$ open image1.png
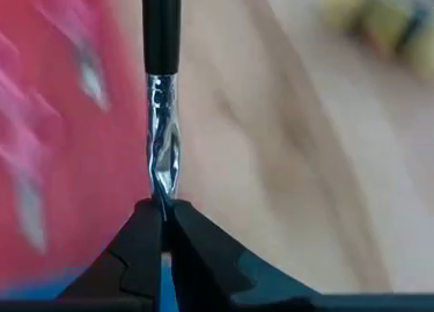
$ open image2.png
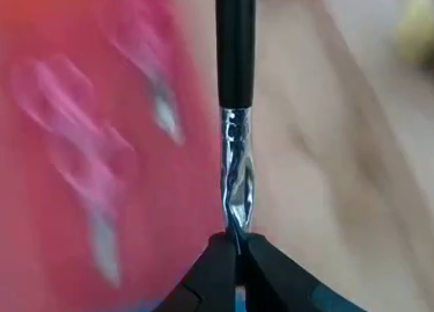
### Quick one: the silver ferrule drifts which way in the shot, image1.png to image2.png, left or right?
right

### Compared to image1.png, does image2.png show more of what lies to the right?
no

